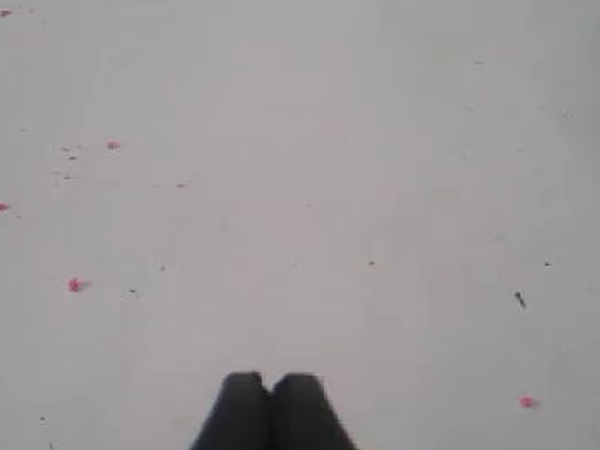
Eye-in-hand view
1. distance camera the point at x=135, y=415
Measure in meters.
About 0.273 meters.
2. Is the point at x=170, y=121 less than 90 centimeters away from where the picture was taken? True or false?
True
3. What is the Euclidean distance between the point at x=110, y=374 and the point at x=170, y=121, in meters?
About 0.147 meters.
